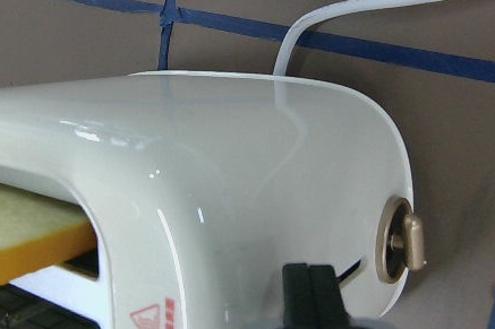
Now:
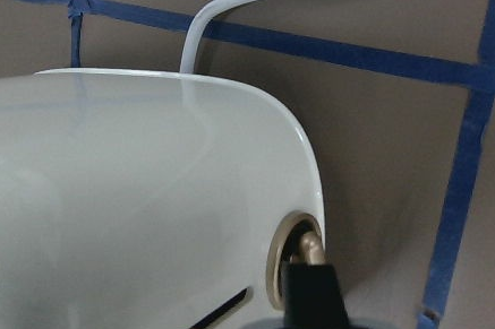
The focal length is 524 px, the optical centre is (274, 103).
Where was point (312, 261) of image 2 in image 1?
[412, 239]
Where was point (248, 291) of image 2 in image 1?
[362, 262]
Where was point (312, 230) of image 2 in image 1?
[409, 212]
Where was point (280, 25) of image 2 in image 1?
[370, 35]
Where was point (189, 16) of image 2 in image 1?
[280, 26]
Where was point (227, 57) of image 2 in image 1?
[316, 62]
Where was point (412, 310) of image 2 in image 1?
[490, 289]
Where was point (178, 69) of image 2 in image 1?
[271, 72]
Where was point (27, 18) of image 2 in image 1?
[116, 25]
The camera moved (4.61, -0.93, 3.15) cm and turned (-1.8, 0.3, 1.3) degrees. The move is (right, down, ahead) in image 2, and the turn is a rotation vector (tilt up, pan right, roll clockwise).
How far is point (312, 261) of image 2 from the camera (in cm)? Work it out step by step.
Match in image 1: (412, 239)
Lens distortion: small
With the camera's turn undone = (412, 239) rotated by (1.8, -0.3, -1.3) degrees = (411, 218)
Disparity in x = 411 − 312 = 99 px
Pixels from centre = 411 − 274 = 137 px
Depth = (focal length × move right − pixels from centre × move ahead) / disparity = (524 × 4.61 − 137 × 3.15) / 99 = (2415.64 − 431.55) / 99 = 1984.09 / 99 = 20.0 cm
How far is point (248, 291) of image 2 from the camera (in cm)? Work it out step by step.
Match in image 1: (362, 262)
Lens distortion: small
With the camera's turn undone = (362, 262) rotated by (1.8, -0.3, -1.3) degrees = (362, 242)
Disparity in x = 362 − 248 = 114 px
Pixels from centre = 362 − 274 = 88 px
Depth = (focal length × move right − pixels from centre × move ahead) / disparity = (524 × 4.61 − 88 × 3.15) / 114 = (2415.64 − 277.2) / 114 = 2138.44 / 114 = 18.8 cm
